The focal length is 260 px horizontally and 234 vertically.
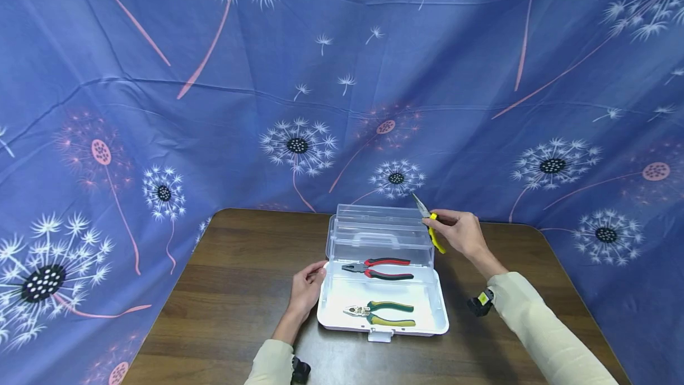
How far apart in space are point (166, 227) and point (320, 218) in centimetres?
40.8

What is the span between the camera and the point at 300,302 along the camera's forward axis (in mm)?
506

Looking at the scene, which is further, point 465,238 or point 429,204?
point 429,204

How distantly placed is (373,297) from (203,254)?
47.1cm

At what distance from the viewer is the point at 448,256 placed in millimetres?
750

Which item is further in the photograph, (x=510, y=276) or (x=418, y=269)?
(x=418, y=269)

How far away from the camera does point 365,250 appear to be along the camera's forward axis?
74.5 cm

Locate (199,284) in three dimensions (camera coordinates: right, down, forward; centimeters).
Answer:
(-35.4, 25.2, 64.1)

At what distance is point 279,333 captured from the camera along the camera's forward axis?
0.459m

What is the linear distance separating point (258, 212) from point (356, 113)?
50.1cm

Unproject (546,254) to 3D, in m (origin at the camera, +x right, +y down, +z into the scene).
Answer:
(0.567, 0.191, 0.721)

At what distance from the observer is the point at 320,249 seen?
28.50 inches

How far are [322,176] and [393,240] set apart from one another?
0.291 m

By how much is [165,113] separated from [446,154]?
609 millimetres

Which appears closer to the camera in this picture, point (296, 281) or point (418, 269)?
point (296, 281)

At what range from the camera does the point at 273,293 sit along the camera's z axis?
0.634 metres

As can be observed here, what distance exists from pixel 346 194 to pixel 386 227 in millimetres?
159

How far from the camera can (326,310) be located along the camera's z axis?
0.577 m

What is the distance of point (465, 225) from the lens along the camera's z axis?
50.4 cm

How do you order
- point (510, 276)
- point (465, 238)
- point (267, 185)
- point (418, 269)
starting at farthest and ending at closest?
point (267, 185), point (418, 269), point (465, 238), point (510, 276)

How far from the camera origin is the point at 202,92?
0.489 metres

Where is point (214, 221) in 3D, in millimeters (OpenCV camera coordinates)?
(-392, 98, 794)

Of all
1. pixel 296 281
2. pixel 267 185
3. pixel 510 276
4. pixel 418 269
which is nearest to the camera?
pixel 510 276
